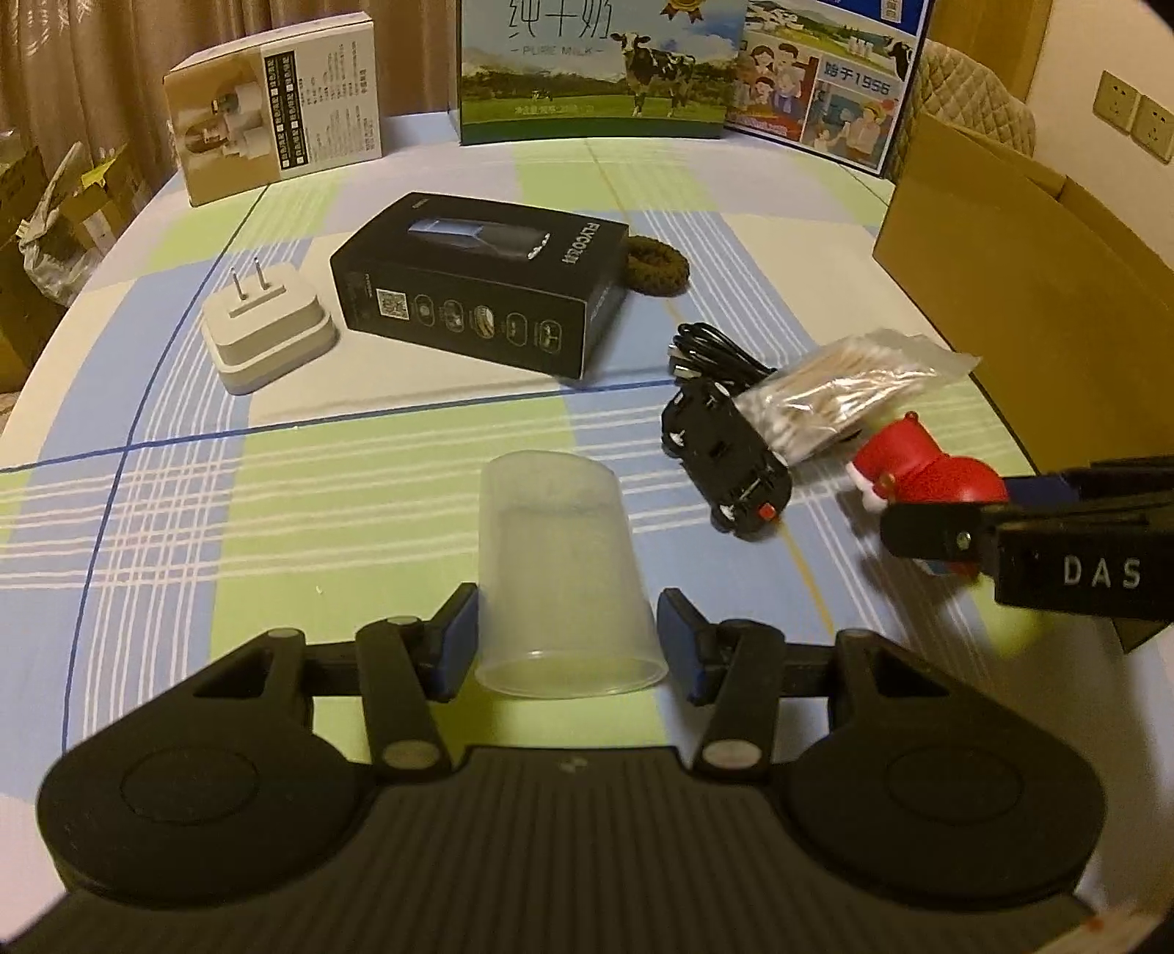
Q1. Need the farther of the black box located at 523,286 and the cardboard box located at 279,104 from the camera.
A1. The cardboard box

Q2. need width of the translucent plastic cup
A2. 4.5cm

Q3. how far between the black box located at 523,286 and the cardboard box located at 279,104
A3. 32.8cm

